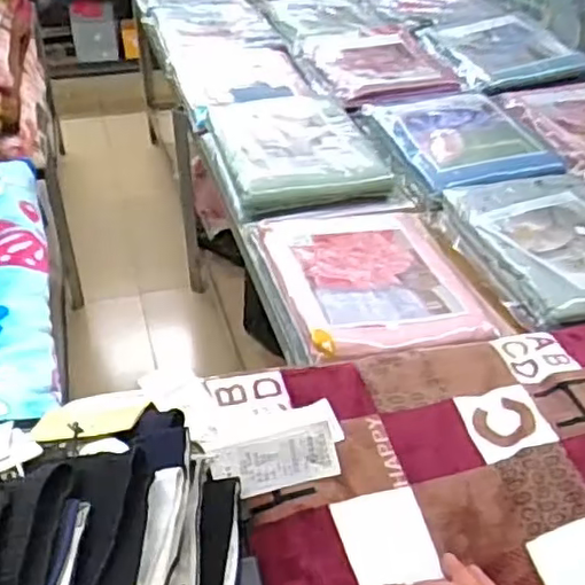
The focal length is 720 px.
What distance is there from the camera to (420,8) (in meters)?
2.347

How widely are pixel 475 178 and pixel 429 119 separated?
0.900ft

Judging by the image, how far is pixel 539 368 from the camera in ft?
2.494

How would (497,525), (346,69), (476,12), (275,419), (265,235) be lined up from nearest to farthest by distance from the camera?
(497,525)
(275,419)
(265,235)
(346,69)
(476,12)

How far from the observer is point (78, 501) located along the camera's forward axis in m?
0.468

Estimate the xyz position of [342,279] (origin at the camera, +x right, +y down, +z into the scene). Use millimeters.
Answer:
(73, -18, 1067)

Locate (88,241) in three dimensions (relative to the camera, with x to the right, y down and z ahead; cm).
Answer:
(-68.2, -16.9, 240.1)

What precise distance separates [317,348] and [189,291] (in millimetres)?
1113

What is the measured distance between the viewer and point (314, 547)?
1.903 feet

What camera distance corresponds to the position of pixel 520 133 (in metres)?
1.494

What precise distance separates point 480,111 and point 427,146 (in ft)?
0.523

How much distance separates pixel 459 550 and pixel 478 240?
0.706 metres

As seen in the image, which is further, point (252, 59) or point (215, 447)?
point (252, 59)

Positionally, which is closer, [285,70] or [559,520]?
[559,520]

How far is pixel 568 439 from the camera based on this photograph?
680mm

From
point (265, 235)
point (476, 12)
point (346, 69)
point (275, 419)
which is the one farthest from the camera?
point (476, 12)

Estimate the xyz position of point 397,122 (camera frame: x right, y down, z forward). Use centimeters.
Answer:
(22.7, -36.8, 161.6)

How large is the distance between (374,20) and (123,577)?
213.1 cm

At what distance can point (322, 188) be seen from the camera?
1.304 m

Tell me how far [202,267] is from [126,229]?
1.888 feet

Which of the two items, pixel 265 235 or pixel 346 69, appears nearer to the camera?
pixel 265 235

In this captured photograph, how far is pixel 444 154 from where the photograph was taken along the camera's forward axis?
1.496 metres

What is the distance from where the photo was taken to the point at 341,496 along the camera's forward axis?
0.615 m
